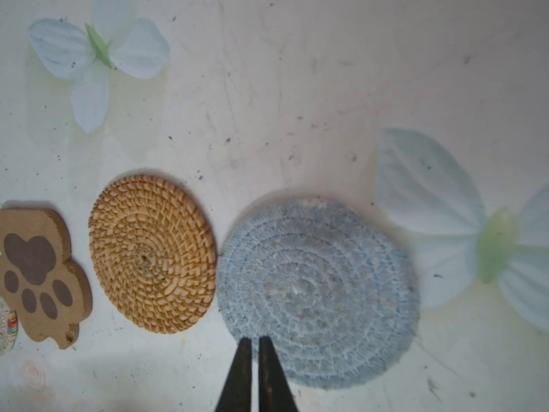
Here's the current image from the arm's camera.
Is the spot at (356, 351) farther from the camera than the spot at (38, 296), or is it the other way around?
Answer:
The spot at (38, 296), I'd say.
Looking at this photo, what's the depth of the spot at (106, 177)?
Answer:
Roughly 6.1 inches from the viewpoint.
If I'm looking through this camera, how far away is the grey-blue woven round coaster at (318, 292)?
Answer:
Around 5.1 inches.
Taking depth into account, what's the distance between the grey-blue woven round coaster at (318, 292) and the spot at (166, 34)?
Answer:
Close to 6.4 inches.
How much distance separates the camera from the spot at (300, 375)?
Answer:
The spot at (300, 375) sits about 5.6 inches away.
How far back from the lens is the spot at (424, 344)?
Answer:
Somewhere near 4.8 inches.
What's the depth to the spot at (166, 34)?
Answer:
That's 5.2 inches.
If I'm looking through this camera, how far away is the spot at (238, 67)?
Answer:
About 4.9 inches from the camera.
